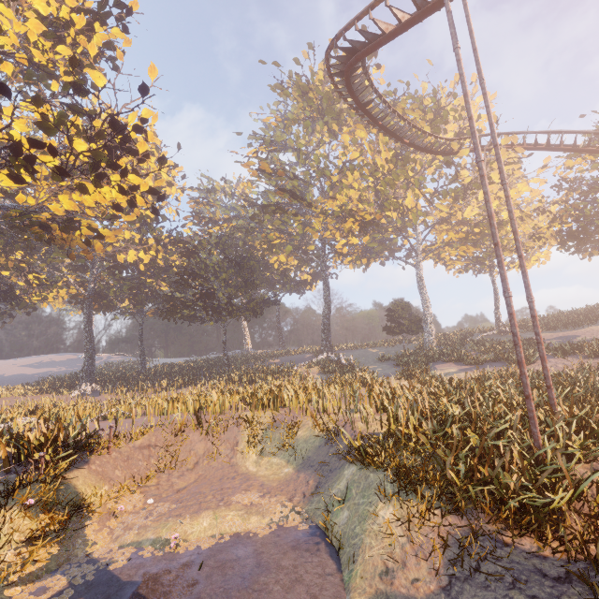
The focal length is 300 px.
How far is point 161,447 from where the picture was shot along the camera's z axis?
37.0 feet

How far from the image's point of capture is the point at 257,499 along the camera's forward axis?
8.70 metres

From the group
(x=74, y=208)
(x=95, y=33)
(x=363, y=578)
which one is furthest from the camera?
(x=95, y=33)

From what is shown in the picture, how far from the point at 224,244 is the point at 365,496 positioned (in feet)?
124

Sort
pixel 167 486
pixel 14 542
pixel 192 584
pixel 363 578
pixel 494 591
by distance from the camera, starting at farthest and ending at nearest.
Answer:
pixel 167 486 → pixel 14 542 → pixel 192 584 → pixel 363 578 → pixel 494 591

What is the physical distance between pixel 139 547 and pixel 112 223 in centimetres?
2045

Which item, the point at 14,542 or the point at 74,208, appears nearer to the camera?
the point at 14,542

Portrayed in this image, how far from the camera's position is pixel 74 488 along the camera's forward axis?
8.59 metres

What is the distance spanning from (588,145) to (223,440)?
33850 mm

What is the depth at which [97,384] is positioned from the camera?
38.1 meters

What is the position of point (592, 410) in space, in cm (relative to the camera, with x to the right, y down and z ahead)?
(1021, 386, 1042)

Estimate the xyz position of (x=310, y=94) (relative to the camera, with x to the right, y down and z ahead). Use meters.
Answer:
(1.37, -26.22, 38.22)

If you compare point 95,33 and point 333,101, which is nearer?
point 95,33

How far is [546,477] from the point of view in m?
6.64

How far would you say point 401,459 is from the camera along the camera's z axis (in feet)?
26.0

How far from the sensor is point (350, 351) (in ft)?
151

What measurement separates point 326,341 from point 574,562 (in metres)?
36.4

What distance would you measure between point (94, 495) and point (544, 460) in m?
12.1

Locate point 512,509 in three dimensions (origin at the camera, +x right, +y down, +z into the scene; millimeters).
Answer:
(4216, 4160, 5930)

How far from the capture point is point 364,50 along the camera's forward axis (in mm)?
14586

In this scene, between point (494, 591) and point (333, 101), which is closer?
point (494, 591)

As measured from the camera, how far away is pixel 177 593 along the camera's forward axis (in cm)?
570

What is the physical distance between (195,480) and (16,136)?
18.6m
